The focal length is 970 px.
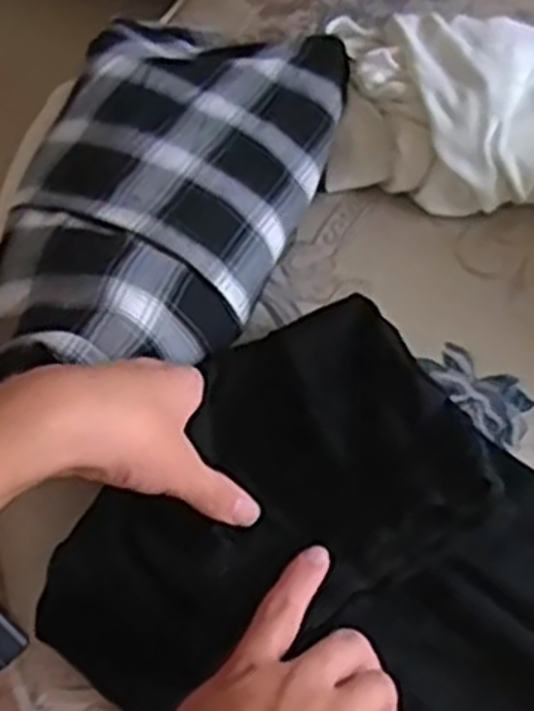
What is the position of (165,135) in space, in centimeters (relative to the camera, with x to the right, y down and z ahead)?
(-6.0, -12.9, 59.0)

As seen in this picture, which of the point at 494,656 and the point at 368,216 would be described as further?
the point at 368,216

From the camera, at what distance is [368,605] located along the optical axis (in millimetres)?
455

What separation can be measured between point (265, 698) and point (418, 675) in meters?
0.12

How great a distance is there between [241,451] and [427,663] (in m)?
0.14

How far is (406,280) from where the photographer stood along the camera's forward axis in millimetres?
608

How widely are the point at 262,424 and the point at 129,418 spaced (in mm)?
115

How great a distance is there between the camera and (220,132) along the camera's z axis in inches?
23.63

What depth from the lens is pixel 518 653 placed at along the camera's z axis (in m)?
0.44

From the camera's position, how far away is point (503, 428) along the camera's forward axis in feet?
1.76

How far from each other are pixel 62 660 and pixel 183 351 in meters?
0.17

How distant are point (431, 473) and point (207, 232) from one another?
192 mm

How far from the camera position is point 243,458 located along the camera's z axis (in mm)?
482

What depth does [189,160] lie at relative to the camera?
57.4cm

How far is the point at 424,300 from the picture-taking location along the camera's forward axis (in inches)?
23.52

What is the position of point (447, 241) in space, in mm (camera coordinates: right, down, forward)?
(115, -71, 626)

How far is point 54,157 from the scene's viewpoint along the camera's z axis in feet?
1.96

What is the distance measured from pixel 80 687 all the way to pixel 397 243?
33.1cm

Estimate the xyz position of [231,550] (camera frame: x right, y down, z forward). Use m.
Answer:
(-0.016, 0.090, 0.442)
